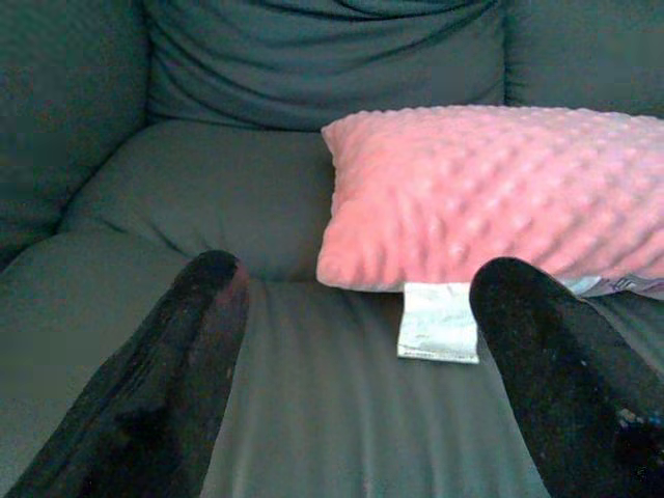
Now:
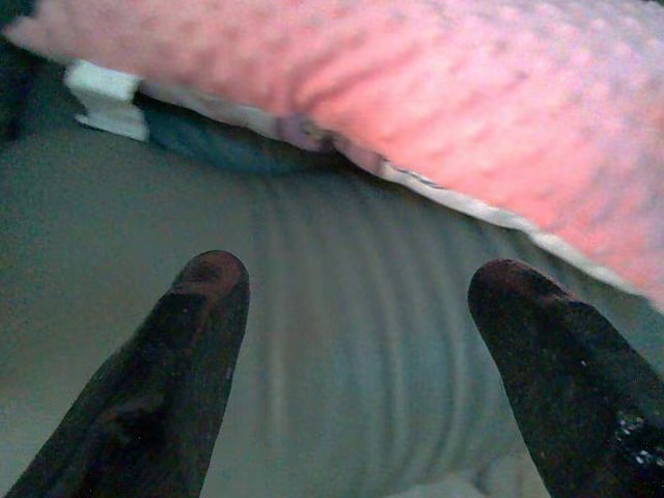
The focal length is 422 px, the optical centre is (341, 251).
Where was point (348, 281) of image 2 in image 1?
[326, 388]
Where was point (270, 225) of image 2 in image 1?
[260, 328]
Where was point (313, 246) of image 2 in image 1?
[298, 351]
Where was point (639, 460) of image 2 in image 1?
on the gripper
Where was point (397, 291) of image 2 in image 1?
[375, 402]
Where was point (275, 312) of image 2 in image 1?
[249, 412]
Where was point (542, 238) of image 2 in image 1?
hidden
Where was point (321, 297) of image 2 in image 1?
[297, 401]
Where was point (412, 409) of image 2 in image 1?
out of view
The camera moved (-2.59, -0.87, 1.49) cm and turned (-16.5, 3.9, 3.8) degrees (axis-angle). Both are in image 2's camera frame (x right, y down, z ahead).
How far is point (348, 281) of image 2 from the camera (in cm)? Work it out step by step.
Same point in image 1: (326, 388)
Lens distortion: small
With the camera's turn undone = (326, 388) rotated by (16.5, -3.9, -3.8) degrees = (303, 264)
Parallax in x = 303 - 348 = -45 px
Pixels from centre = 303 - 341 = -38 px
Depth = (focal length × move right - pixels from centre × move ahead) / parallax = (422 × (-2.59) - (-38) × 1.49) / (-45) = (-1092.98 - (-56.62)) / (-45) = -1036.36 / (-45) = 23.0 cm
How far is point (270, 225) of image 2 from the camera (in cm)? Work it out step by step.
Same point in image 1: (260, 328)
Lens distortion: small
With the camera's turn undone = (260, 328) rotated by (16.5, -3.9, -3.8) degrees = (232, 212)
Parallax in x = 232 - 270 = -38 px
Pixels from centre = 232 - 341 = -109 px
Depth = (focal length × move right - pixels from centre × move ahead) / parallax = (422 × (-2.59) - (-109) × 1.49) / (-38) = (-1092.98 - (-162.41)) / (-38) = -930.57 / (-38) = 24.5 cm
